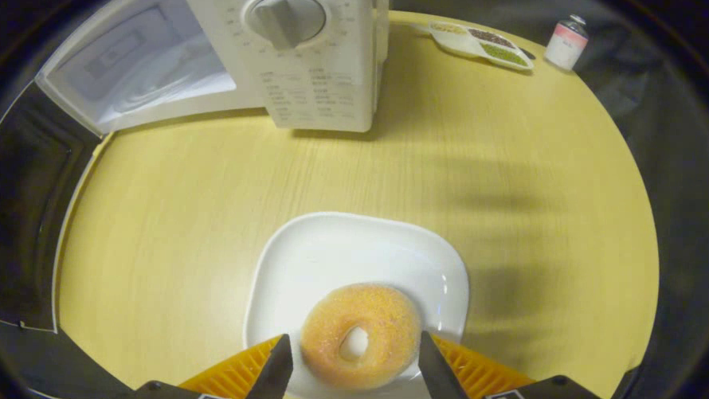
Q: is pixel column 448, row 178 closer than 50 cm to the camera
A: yes
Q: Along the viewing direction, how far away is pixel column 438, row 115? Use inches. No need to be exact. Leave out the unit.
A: 9
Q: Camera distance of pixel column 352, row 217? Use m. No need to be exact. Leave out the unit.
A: 0.18
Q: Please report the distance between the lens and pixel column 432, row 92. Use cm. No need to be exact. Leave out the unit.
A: 24
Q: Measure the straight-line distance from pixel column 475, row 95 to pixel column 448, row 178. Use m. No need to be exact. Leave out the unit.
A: 0.13
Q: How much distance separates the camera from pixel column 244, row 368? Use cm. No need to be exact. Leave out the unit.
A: 8
